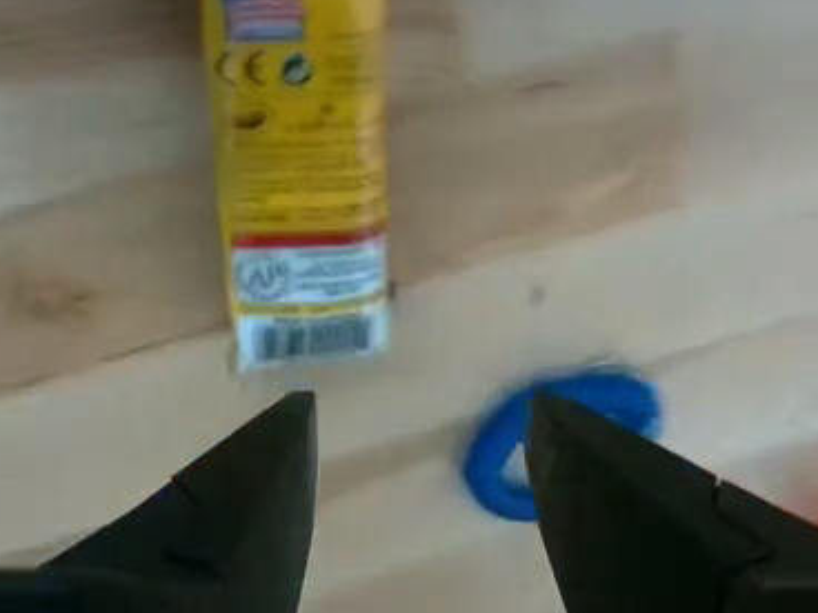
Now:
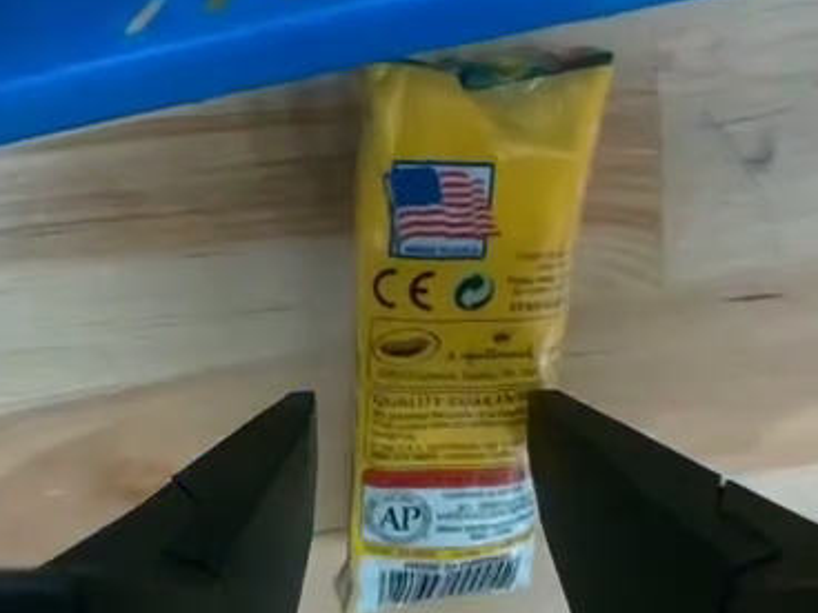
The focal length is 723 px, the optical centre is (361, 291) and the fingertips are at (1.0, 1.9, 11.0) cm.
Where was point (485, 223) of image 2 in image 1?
[300, 6]
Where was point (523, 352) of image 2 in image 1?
[347, 122]
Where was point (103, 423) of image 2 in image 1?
[6, 243]
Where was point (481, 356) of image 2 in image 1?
[312, 126]
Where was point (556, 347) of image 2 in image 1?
[376, 121]
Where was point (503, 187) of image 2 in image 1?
out of view
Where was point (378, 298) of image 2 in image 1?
[223, 78]
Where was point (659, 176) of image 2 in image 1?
out of view
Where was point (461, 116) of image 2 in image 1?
out of view
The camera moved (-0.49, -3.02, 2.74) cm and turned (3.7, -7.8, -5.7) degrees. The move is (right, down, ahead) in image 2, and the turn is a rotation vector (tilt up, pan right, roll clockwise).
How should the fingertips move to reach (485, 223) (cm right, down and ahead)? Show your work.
Match in image 1: (300, 6)
Lens distortion: small
With the camera's turn undone = (300, 6) rotated by (-3.7, 7.8, 5.7) degrees = (424, 59)
Parallax in y = 59 − 223 = -164 px
Pixels from centre = 59 − 291 = -232 px
Depth = (focal length × move down − pixels from centre × move ahead) ÷ parallax = (723 × (-3.02) − (-232) × 2.74) ÷ (-164) = (-2183.46 − (-635.68)) ÷ (-164) = -1547.78 ÷ (-164) = 9.4 cm
Right of the camera = (x − centre x) × depth ÷ focal length = (485 − 361) × 9.4 ÷ 723 = 1.6 cm
Down from the camera = (y − centre y) × depth ÷ focal length = (223 − 291) × 9.4 ÷ 723 = -0.9 cm
From the fingertips = (right, down, depth) − fingertips = (1.6, -0.9, 9.4) − (1.0, 1.9, 11.0) = (0.6, -2.8, -1.6) cm
Would the fingertips close on that exact spot? no
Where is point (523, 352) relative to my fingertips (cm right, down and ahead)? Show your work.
Match in image 1: (347, 122)
Lens distortion: small
With the camera's turn undone = (347, 122) rotated by (-3.7, 7.8, 5.7) degrees = (460, 174)
Parallax in y = 174 − 352 = -178 px
Pixels from centre = 174 − 291 = -117 px
Depth = (focal length × move down − pixels from centre × move ahead) ÷ parallax = (723 × (-3.02) − (-117) × 2.74) ÷ (-178) = (-2183.46 − (-320.58)) ÷ (-178) = -1862.88 ÷ (-178) = 10.5 cm
Right of the camera = (x − centre x) × depth ÷ focal length = (523 − 361) × 10.5 ÷ 723 = 2.4 cm
Down from the camera = (y − centre y) × depth ÷ focal length = (352 − 291) × 10.5 ÷ 723 = 0.9 cm
From the fingertips = (right, down, depth) − fingertips = (2.4, 0.9, 10.5) − (1.0, 1.9, 11.0) = (1.4, -1.0, -0.5) cm
Would the fingertips close on that exact spot? maybe
